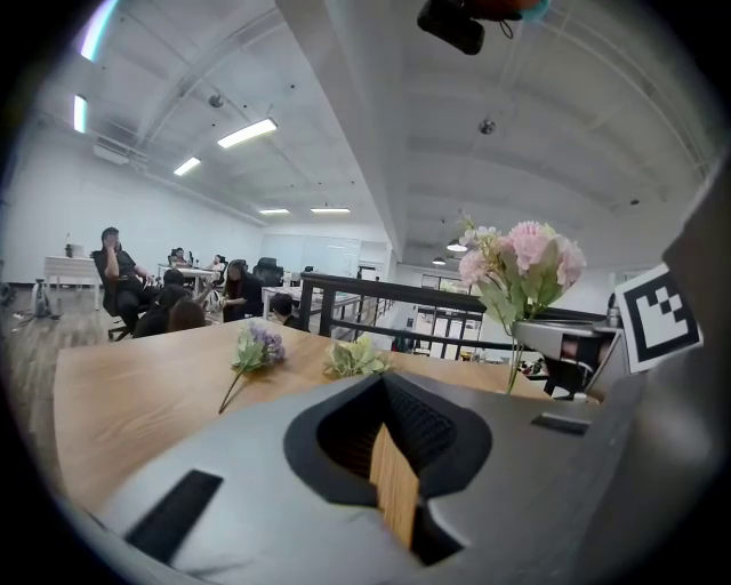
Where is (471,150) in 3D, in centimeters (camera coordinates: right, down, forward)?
(167.8, -242.3, 226.8)

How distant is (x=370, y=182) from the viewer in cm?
175.9

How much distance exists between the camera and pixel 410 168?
10.345 ft

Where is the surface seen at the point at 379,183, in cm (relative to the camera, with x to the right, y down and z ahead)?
(6.1, -119.5, 175.8)

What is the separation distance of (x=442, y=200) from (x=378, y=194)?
3.01 metres

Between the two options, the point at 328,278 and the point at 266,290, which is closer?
the point at 328,278

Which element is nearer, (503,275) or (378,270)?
(503,275)

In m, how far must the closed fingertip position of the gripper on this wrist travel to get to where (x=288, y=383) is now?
0.36

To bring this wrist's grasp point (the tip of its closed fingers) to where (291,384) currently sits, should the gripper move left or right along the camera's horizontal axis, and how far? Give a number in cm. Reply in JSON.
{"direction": "left", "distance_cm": 19.8}

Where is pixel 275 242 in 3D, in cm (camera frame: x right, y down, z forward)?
(-321.5, -152.9, 507.9)

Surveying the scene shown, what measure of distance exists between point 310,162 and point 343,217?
1920 millimetres

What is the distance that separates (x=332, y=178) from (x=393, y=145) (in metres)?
2.77

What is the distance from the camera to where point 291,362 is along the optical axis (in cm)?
44.1

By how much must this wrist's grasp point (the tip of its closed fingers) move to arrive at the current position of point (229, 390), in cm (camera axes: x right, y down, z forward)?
(-28.8, 14.1, 13.6)

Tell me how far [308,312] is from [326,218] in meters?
4.83

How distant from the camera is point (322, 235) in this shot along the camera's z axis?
5.04 m

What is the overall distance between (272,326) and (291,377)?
0.42 metres

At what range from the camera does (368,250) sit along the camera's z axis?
5.09m

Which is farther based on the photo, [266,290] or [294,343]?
[266,290]

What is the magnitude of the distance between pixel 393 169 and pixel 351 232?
3.13 meters

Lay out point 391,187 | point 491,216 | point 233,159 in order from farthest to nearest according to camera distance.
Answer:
point 491,216 > point 233,159 > point 391,187

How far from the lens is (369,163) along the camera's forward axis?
56.36 inches

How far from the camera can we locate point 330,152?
9.580ft

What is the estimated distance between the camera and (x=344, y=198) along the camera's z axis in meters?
4.93

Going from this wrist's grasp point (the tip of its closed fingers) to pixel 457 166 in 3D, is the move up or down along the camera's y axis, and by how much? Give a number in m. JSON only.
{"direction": "up", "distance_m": 2.481}

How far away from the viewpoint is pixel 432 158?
8.981 ft

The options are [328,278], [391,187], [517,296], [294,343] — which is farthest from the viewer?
[391,187]
